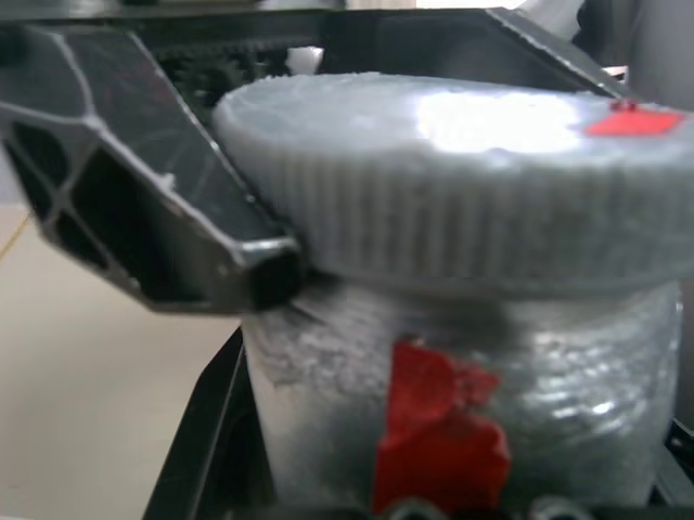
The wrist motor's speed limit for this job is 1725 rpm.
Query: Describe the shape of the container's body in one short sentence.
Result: The container's body is roughly cylindrical.
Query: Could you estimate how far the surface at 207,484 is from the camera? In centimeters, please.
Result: 5.5 cm
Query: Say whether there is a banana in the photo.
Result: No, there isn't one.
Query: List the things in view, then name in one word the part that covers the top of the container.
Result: Lid
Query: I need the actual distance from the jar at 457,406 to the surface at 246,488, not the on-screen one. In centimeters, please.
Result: 3.2 cm
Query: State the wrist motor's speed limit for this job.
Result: 1725 rpm
